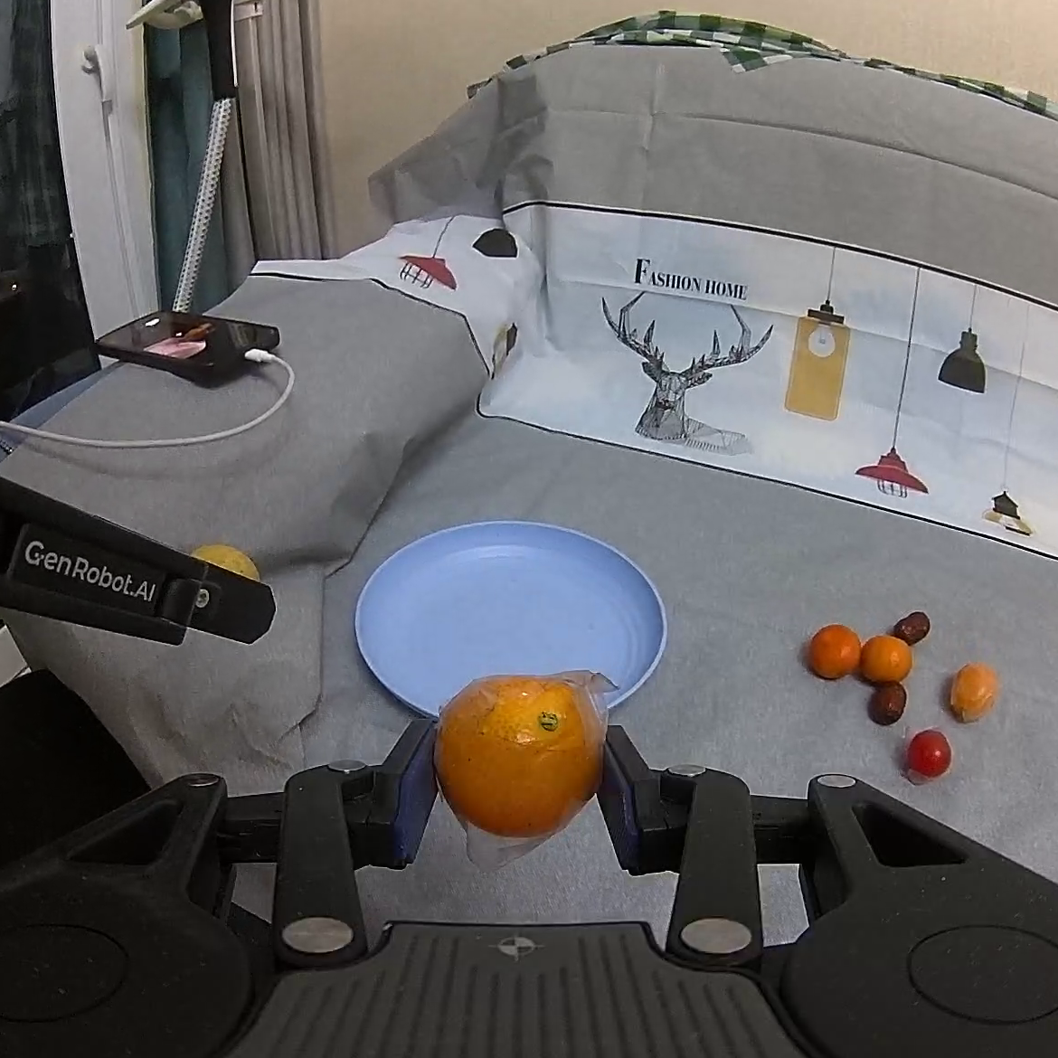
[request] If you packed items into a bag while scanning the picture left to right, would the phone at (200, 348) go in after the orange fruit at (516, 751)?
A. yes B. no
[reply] B
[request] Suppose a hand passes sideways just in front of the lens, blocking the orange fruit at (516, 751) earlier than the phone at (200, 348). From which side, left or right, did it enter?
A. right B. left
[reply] A
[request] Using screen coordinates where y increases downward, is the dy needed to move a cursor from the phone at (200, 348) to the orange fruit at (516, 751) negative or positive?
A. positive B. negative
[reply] A
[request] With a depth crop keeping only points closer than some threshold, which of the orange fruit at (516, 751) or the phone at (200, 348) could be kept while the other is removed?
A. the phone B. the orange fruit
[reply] B
